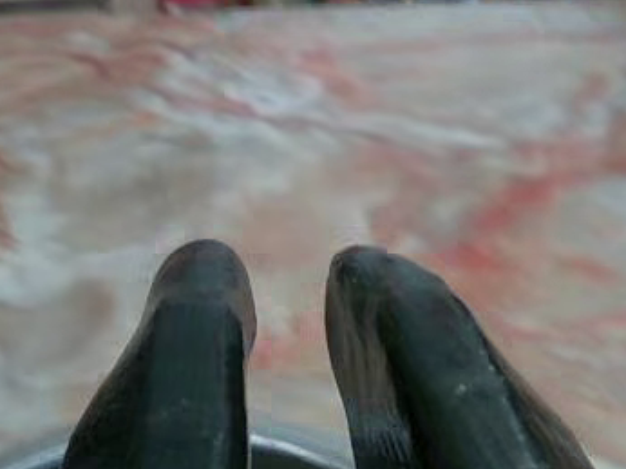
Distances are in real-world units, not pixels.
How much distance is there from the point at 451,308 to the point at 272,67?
1.806 ft

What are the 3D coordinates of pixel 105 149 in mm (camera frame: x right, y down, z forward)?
(-136, -56, 470)

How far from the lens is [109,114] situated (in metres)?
0.526

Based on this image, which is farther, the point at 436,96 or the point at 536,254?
the point at 436,96

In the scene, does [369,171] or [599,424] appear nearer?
[599,424]

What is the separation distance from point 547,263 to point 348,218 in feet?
0.320

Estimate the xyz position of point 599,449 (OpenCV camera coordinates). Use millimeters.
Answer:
(93, 70, 256)

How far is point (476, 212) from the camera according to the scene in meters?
0.393

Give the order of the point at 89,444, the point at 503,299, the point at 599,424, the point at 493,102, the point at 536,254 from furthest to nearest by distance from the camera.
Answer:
the point at 493,102 → the point at 536,254 → the point at 503,299 → the point at 599,424 → the point at 89,444

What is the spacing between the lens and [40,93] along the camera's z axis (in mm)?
571

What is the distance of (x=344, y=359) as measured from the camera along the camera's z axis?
9.6 centimetres

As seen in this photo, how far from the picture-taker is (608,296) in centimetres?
33.1

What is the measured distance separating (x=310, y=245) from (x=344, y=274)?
10.72 inches

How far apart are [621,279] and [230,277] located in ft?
0.962

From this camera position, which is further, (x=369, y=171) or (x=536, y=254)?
(x=369, y=171)

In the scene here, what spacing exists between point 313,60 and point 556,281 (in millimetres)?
348

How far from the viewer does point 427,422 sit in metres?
0.066

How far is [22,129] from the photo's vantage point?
1.658ft

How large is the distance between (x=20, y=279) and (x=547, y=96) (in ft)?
1.253

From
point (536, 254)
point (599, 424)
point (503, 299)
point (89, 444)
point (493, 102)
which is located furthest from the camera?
point (493, 102)

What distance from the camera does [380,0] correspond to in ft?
4.422

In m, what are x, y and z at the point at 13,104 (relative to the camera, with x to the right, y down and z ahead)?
(-0.235, -0.102, 0.552)

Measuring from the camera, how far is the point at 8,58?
0.665 meters
